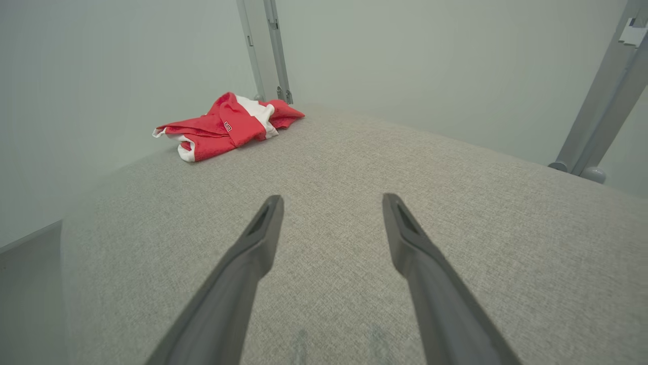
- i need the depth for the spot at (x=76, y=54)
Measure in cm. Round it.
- About 57 centimetres.
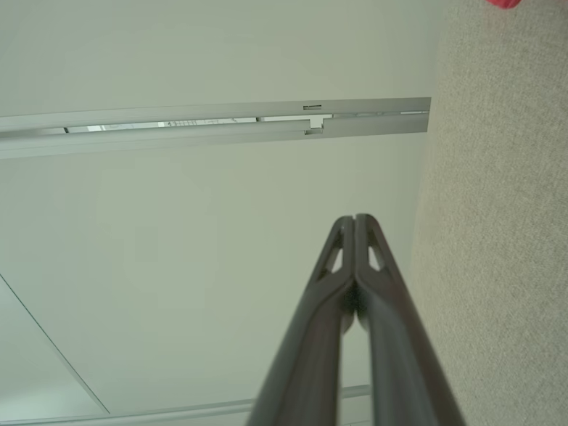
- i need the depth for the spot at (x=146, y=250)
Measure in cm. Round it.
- About 74 centimetres.
